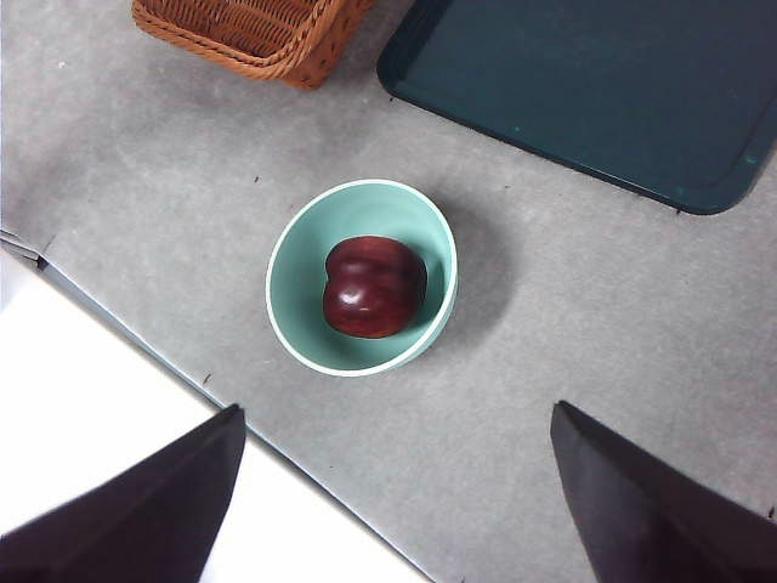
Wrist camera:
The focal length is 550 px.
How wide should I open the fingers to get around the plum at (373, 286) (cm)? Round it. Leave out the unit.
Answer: 6
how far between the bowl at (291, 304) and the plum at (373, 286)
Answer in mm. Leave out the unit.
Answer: 65
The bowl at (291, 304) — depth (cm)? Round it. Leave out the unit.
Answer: 35
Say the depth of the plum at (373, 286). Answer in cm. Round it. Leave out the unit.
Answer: 31
